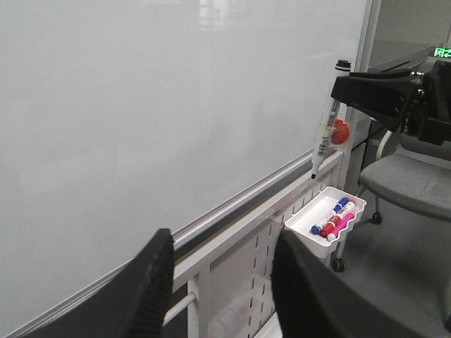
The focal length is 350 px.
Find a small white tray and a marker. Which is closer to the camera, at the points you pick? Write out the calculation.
Small white tray: pixel (301, 222), depth ≈ 64.6 cm
Marker: pixel (343, 66), depth ≈ 34.1 cm
Compare the depths: 34.1 < 64.6
Closer: marker
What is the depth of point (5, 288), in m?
0.234
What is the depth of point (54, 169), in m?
0.240
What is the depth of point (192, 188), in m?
0.370
